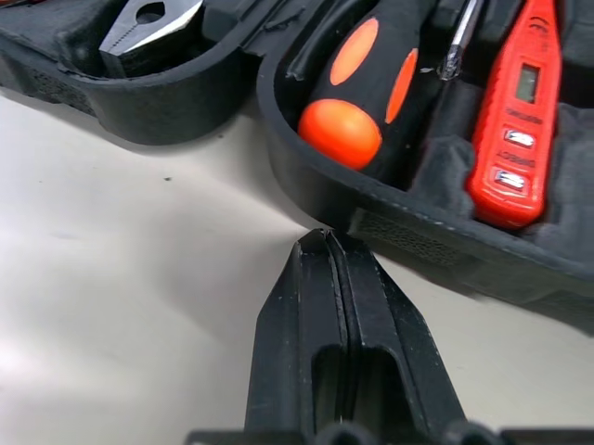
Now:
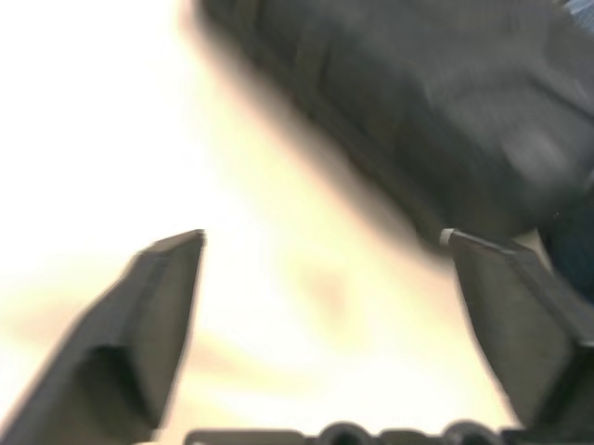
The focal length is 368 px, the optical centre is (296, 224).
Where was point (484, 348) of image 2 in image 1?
on the gripper
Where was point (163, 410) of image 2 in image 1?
on the gripper
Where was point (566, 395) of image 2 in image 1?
on the gripper
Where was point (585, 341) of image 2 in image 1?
on the gripper
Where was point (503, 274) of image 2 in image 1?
on the gripper
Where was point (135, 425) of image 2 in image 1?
on the gripper
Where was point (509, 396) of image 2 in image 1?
on the gripper
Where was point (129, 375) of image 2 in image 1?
on the gripper
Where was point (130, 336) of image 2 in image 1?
on the gripper
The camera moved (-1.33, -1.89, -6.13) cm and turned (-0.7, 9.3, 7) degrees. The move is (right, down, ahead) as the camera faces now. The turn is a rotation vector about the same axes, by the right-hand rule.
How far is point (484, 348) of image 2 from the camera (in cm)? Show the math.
In image 1: it moves with the camera, so can't triangulate
Depth ≈ 8.1 cm
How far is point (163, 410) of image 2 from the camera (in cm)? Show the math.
In image 1: it moves with the camera, so can't triangulate
Depth ≈ 7.2 cm
